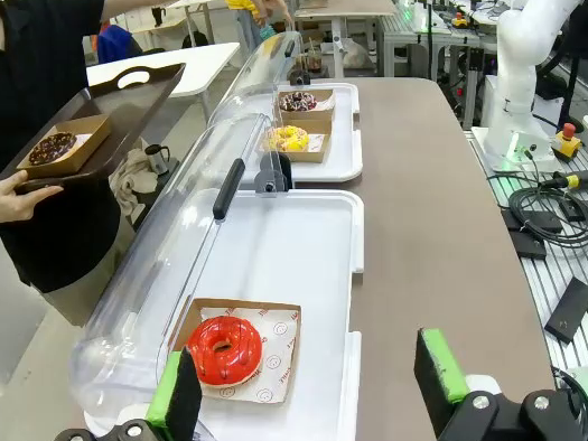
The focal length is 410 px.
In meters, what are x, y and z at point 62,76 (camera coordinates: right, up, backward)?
(-0.420, 0.268, -0.628)

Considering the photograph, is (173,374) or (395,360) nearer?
(173,374)

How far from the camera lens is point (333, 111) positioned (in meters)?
0.93

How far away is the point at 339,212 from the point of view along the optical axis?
65.0cm

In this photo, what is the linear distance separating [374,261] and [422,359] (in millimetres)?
463

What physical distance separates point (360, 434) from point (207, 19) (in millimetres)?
4212

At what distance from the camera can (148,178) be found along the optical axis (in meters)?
1.71

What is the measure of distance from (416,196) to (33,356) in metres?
1.68

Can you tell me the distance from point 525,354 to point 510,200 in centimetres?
53.1

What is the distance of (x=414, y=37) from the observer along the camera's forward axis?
7.622 feet

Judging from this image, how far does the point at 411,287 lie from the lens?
53.5 centimetres

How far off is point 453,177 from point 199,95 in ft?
3.59

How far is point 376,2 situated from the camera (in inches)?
89.88

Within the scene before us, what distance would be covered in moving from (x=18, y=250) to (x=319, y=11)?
2.12 metres

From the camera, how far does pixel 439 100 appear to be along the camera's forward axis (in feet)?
3.23

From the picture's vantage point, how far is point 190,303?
0.49 m

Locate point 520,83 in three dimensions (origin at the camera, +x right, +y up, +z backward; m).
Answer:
(0.570, 0.344, -0.872)

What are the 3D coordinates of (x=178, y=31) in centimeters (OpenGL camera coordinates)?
(-126.0, 212.1, -408.6)

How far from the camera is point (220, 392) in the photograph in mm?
425

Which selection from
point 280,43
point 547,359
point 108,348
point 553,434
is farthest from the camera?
point 280,43

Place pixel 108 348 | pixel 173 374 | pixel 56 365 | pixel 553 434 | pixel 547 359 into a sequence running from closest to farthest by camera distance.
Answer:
pixel 553 434, pixel 173 374, pixel 108 348, pixel 547 359, pixel 56 365

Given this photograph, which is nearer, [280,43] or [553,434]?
[553,434]
